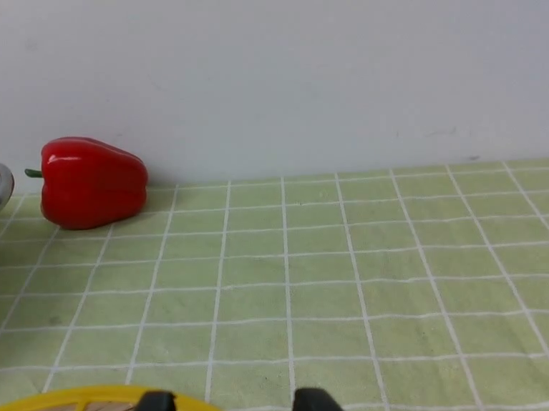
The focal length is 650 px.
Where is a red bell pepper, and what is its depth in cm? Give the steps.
Position in the image: (93, 190)
Opposite edges: (44, 183), (146, 183)
Size in pixels = 146 - 44 = 102 px
Actual size ≈ 8.3 cm
Depth = focal length * actual size / size in pixels = 650 * 8.3 / 102 = 52.9 cm
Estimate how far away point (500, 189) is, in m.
0.483
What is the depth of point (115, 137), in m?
0.561
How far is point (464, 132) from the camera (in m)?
0.529
